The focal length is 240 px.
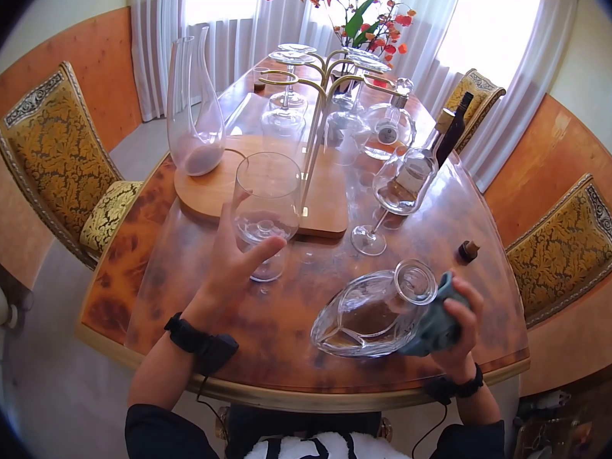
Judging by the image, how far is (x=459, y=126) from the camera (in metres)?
0.54

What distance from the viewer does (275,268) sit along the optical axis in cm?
41.1

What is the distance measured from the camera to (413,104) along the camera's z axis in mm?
1114

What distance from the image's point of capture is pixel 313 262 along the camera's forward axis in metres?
0.43

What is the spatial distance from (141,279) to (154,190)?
0.23 m

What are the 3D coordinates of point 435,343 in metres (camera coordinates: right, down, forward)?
(0.147, 0.131, 0.219)

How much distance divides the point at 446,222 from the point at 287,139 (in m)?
0.47

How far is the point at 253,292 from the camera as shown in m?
0.38

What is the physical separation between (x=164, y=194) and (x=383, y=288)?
0.48m

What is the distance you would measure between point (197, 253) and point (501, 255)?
2.537ft

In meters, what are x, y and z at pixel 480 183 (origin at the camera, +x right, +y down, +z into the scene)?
(1.806, -0.476, 1.936)

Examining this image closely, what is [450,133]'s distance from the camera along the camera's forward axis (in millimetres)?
576

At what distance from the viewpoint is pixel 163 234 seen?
1.378ft

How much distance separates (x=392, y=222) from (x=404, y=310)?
0.32 metres

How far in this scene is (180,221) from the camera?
0.47 meters

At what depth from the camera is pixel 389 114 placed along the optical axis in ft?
1.84

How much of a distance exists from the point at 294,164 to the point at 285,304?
314mm

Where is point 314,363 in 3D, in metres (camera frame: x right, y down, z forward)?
(0.011, 0.204, 0.320)
